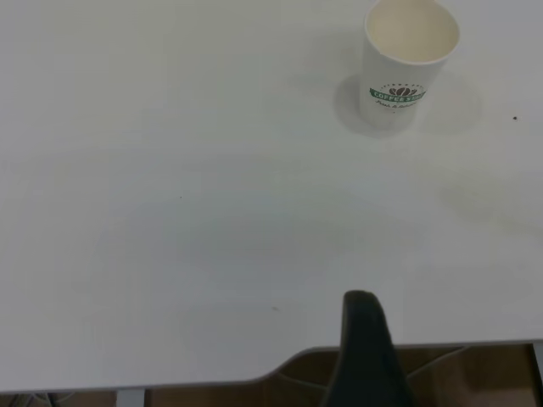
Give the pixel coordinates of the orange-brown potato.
I can't spot any orange-brown potato.
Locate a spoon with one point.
I don't see a spoon.
